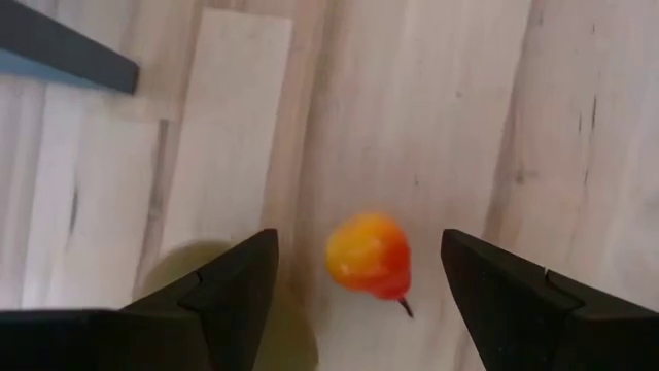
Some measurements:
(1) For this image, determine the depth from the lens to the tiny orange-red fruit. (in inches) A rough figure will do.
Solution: Around 4 in.
